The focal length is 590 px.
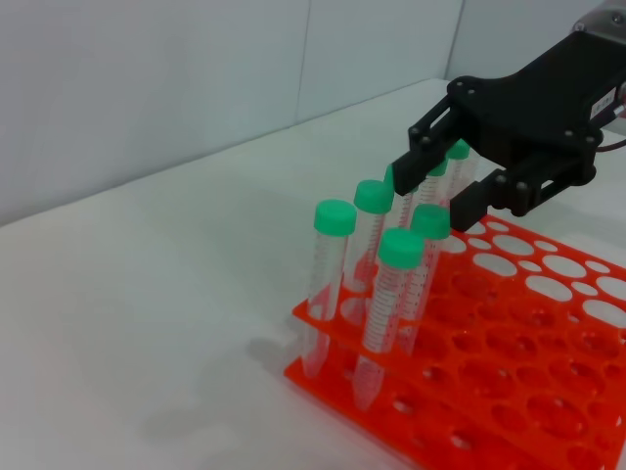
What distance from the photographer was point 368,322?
30.8 centimetres

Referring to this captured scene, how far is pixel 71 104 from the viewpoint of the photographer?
0.466 metres

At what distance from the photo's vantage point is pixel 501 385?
30.8 centimetres

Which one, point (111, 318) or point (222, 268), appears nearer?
point (111, 318)

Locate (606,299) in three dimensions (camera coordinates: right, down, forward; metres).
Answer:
(0.190, 0.039, 0.382)

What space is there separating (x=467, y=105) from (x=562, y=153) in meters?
0.056

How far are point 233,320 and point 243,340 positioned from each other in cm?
2.0

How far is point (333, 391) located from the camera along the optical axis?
346 mm

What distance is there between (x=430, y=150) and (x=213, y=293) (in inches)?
7.20

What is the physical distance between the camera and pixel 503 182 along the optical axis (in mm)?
289

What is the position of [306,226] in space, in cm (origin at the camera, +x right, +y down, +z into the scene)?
(0.0, -1.0, 51.2)

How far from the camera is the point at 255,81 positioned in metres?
0.621

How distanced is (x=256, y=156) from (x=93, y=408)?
0.353 m

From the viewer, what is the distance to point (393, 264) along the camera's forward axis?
28.0 centimetres

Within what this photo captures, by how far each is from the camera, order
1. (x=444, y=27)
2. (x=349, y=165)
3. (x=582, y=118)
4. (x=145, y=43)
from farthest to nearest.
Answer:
(x=444, y=27) → (x=349, y=165) → (x=145, y=43) → (x=582, y=118)

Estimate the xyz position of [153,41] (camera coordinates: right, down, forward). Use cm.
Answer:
(-12.8, -16.3, 50.0)

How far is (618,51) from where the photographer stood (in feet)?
1.020

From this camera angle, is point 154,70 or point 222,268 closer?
point 222,268

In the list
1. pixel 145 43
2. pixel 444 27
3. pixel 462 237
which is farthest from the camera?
pixel 444 27

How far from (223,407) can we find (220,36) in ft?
1.184

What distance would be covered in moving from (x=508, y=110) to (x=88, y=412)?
0.886 ft

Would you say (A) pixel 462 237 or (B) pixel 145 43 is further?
(B) pixel 145 43

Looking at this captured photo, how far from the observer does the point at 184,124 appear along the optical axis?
56.8cm
